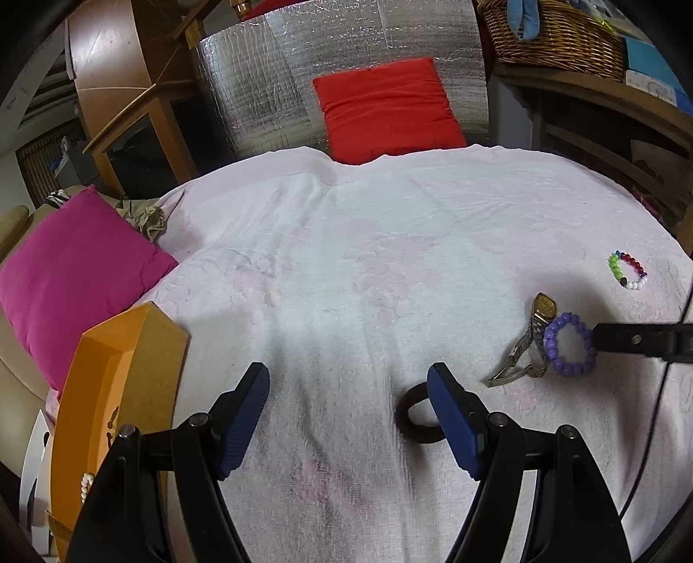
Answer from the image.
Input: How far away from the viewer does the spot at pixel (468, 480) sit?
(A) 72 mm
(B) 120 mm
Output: B
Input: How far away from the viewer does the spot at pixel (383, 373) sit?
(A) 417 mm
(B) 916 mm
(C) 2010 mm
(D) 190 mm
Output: D
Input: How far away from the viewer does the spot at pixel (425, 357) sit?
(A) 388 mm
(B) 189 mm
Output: B
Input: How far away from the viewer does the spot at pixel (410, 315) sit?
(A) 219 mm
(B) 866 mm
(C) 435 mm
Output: A
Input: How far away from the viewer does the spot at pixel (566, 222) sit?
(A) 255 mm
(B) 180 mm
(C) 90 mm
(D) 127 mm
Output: A
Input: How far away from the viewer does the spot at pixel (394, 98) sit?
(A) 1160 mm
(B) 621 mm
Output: B
